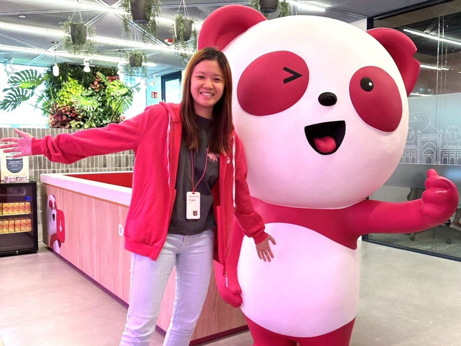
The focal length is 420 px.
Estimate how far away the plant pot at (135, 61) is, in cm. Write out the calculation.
Opposite edges: (128, 60), (142, 60)
Actual span ≈ 22.4 cm
Span in pixels = 142 − 128 = 14 px
Depth = focal length × actual span / span in pixels = 420 × 22.4 / 14 = 672.0 cm
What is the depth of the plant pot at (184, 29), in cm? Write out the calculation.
Opposite edges: (184, 19), (184, 41)
Actual span ≈ 28.0 cm
Span in pixels = 41 − 19 = 22 px
Depth = focal length × actual span / span in pixels = 420 × 28.0 / 22 = 534.5 cm
